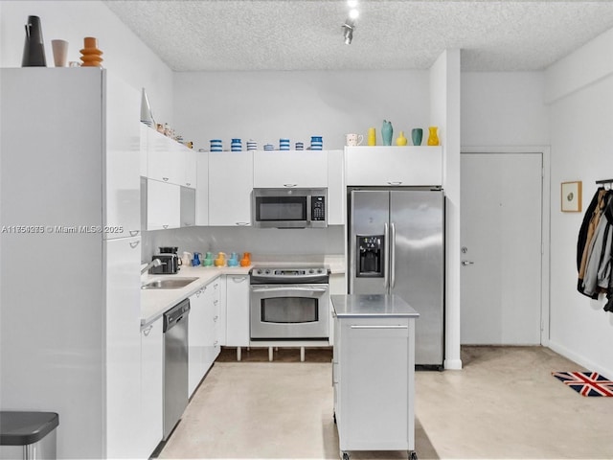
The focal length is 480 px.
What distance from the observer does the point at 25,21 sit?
262 centimetres

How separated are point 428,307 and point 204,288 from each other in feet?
6.74

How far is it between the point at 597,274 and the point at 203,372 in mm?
3431

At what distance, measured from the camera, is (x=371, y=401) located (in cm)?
266

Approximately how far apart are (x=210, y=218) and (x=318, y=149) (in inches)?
51.8

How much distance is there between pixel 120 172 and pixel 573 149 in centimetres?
432

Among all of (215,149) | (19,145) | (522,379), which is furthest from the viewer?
(215,149)

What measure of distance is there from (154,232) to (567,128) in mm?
4210

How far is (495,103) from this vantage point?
518 centimetres

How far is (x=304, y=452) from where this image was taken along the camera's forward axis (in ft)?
9.39

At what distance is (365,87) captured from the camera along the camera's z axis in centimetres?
521

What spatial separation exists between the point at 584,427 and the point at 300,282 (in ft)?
8.33

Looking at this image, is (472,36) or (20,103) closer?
(20,103)

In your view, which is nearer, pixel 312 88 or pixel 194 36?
pixel 194 36

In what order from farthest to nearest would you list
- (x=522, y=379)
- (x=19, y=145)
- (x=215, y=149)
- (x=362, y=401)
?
(x=215, y=149), (x=522, y=379), (x=362, y=401), (x=19, y=145)

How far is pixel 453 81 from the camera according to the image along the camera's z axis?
14.8 ft

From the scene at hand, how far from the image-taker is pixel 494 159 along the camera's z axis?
204 inches

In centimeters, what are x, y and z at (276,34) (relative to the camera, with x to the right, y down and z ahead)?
(-26, -169, 416)

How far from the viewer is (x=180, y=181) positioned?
424 centimetres

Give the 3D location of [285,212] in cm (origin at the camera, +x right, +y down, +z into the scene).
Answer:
(-21, -18, 489)

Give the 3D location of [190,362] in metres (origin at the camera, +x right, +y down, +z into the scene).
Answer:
(-0.85, 0.97, 3.51)

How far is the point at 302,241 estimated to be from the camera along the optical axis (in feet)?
17.3
